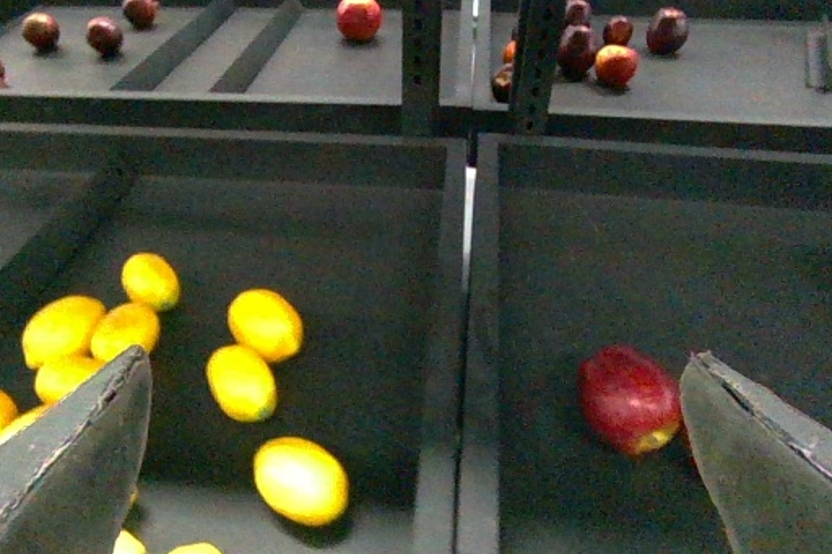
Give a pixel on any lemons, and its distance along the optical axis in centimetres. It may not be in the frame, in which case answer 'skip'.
<301, 478>, 49.6 cm
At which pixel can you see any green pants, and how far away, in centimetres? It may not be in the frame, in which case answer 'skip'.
skip
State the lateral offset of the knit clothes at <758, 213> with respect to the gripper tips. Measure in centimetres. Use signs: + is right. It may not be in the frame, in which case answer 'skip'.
skip
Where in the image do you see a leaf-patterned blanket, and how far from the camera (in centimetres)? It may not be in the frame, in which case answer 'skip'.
skip
